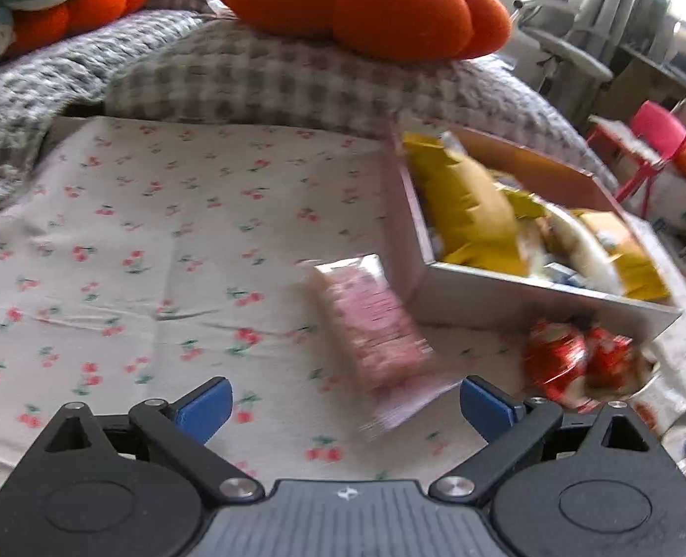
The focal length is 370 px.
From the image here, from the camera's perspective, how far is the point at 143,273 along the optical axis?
0.20 metres

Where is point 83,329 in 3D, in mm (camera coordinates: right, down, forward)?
(-141, 26, 163)

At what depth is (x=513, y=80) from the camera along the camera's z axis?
0.45 metres

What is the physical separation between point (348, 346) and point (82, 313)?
150mm

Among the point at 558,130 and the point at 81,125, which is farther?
the point at 558,130

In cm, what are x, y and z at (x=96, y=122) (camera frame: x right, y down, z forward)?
(-23.7, -15.3, 27.2)

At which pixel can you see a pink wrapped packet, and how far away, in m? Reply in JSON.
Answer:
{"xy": [368, 324], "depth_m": 0.172}

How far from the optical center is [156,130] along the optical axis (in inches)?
11.47

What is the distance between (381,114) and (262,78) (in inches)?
4.72

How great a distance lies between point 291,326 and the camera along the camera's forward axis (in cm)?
19.3

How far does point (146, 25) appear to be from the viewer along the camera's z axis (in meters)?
0.41

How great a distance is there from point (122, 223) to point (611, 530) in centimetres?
27.8

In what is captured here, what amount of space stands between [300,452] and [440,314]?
0.348 feet

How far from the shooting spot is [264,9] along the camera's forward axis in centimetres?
28.1

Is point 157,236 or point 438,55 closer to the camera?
point 157,236

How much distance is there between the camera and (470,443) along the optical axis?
0.538 ft

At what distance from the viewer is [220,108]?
1.003 ft

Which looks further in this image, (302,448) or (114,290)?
(114,290)
